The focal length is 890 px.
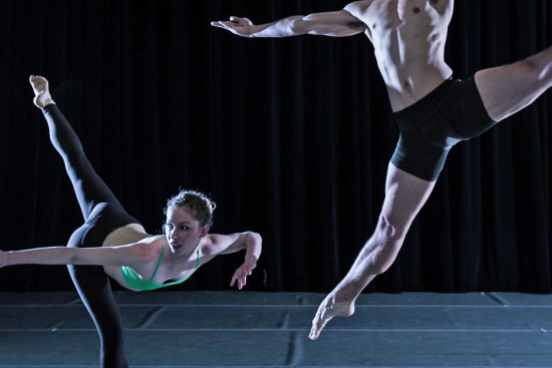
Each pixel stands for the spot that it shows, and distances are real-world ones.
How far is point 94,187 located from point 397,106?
6.93ft

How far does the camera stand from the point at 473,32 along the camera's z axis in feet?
29.0

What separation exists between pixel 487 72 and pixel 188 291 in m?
6.86

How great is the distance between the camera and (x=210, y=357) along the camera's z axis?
20.7 ft

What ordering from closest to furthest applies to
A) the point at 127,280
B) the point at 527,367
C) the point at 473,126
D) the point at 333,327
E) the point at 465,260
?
the point at 473,126
the point at 127,280
the point at 527,367
the point at 333,327
the point at 465,260

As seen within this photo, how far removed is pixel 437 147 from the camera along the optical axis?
278 cm

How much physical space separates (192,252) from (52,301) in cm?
548

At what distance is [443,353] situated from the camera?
6356 millimetres

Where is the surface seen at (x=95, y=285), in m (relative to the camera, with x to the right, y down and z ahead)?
(-0.89, 0.50, 4.43)

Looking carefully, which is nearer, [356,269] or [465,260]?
[356,269]

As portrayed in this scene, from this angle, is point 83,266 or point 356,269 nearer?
point 356,269

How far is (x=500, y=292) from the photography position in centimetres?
898

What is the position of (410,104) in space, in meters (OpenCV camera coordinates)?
(0.42, -0.25, 2.79)

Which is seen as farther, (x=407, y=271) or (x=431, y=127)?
(x=407, y=271)

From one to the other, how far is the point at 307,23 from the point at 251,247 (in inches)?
46.8

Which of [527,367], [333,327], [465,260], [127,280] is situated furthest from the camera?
[465,260]

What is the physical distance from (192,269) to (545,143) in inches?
235

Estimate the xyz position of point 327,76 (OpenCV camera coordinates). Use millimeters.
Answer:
(519, -1078, 8883)

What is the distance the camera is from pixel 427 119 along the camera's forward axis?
2.76 metres

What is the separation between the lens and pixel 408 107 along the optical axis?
9.16 feet

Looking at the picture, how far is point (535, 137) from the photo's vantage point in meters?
8.85

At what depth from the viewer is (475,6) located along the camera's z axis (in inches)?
348

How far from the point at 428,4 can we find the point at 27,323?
574 centimetres
